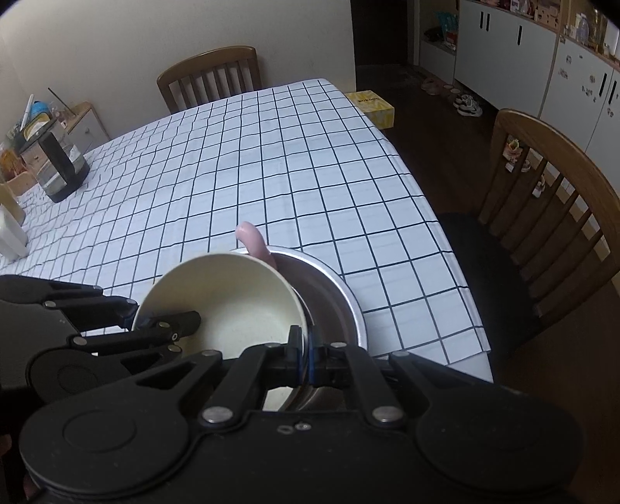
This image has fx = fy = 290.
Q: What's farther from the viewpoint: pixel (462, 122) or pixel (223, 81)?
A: It's pixel (462, 122).
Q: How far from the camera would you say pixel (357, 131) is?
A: Roughly 45.8 centimetres.
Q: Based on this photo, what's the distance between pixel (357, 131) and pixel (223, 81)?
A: About 98.6 centimetres apart.
